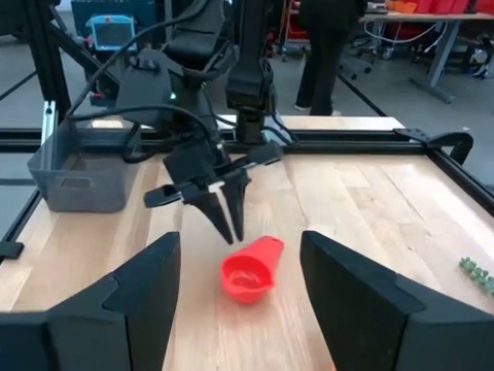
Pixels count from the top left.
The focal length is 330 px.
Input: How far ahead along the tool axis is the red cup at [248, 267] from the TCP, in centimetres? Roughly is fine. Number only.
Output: 24
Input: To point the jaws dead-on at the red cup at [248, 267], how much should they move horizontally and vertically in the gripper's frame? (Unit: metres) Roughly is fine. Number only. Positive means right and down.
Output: (0.04, 0.17)
